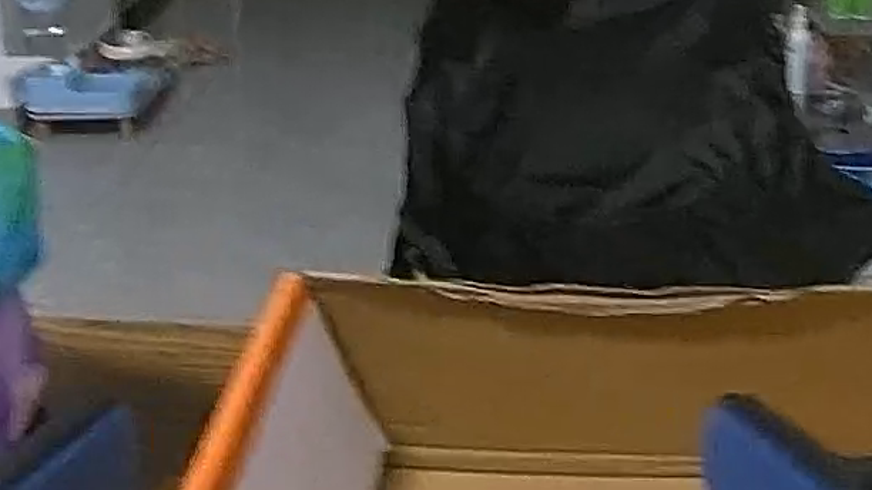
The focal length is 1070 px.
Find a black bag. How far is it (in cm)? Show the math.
Location: (597, 134)
Endpoints: (406, 114), (811, 143)
Span in the image = sqrt((811 - 406)**2 + (143 - 114)**2) = 406 px
Real span ~ 50.0 cm
Distance = focal length * real span / span in the image = 1070 * 50.0 / 406 = 131.8 cm
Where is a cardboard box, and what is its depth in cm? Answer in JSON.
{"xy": [383, 423], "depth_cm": 32.5}
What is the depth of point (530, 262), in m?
1.25
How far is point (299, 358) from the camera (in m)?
0.28
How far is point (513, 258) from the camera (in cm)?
124.2
